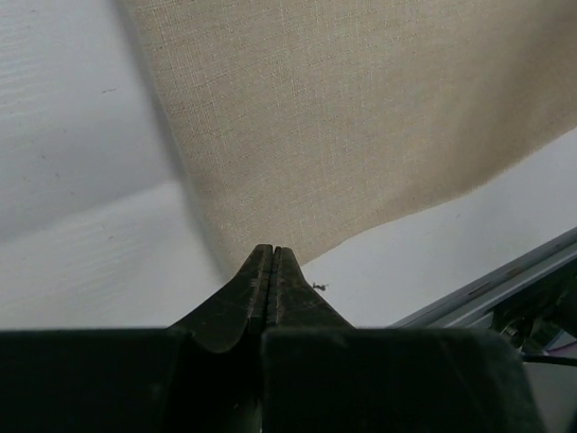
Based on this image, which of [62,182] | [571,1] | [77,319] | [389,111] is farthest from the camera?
[571,1]

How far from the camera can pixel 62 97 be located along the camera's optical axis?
5.70 inches

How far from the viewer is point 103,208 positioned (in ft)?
0.560

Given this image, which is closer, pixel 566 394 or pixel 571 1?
pixel 571 1

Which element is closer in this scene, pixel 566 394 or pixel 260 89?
pixel 260 89

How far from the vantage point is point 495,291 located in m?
0.374

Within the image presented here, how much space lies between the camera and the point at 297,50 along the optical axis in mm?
175

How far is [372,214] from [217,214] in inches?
3.81

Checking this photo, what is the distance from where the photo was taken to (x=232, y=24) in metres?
0.158

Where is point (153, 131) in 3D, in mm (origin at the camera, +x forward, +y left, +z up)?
(165, 54, 34)

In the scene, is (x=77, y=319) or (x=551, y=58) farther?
(x=551, y=58)

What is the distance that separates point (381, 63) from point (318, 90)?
1.41 inches

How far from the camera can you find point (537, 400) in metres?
0.575

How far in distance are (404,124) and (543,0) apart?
0.109m

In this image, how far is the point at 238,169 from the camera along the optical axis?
7.43 inches

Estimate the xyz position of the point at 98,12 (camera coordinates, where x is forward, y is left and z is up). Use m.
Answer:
(0.138, 0.064, 0.069)

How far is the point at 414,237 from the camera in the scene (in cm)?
27.9

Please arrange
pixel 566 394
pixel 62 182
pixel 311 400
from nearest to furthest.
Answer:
1. pixel 311 400
2. pixel 62 182
3. pixel 566 394

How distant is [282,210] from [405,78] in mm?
92

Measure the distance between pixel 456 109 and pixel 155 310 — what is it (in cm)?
19.8

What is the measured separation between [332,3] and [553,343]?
0.472 meters

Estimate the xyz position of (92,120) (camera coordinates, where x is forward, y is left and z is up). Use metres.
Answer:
(0.153, 0.073, 0.036)

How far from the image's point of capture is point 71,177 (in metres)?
0.159
